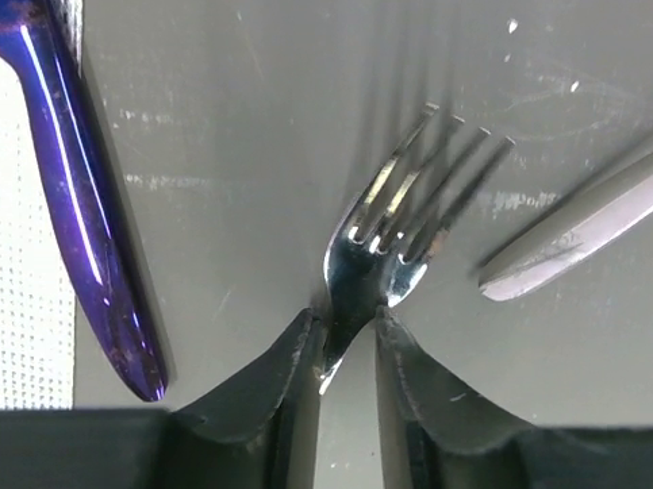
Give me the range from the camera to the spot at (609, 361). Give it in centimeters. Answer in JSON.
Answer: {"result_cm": 15.3}
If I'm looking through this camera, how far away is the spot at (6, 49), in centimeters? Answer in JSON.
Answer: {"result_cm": 12.0}
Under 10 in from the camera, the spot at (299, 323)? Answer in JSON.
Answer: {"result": true}
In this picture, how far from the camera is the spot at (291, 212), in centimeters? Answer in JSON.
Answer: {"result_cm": 13.9}
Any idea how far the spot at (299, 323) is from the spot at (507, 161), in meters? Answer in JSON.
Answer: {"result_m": 0.066}
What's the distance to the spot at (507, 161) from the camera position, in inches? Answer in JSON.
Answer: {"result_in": 5.2}
